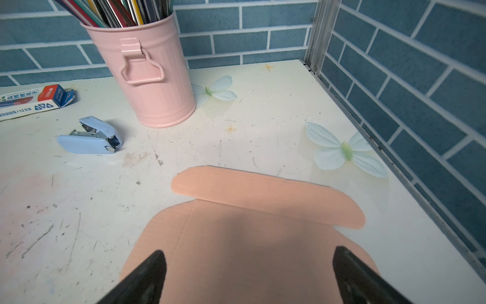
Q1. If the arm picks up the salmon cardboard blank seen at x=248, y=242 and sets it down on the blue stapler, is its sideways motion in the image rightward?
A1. no

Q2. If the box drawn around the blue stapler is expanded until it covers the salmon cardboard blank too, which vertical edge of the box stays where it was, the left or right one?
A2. left

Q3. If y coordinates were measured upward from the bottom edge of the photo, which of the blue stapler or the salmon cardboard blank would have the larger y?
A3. the blue stapler

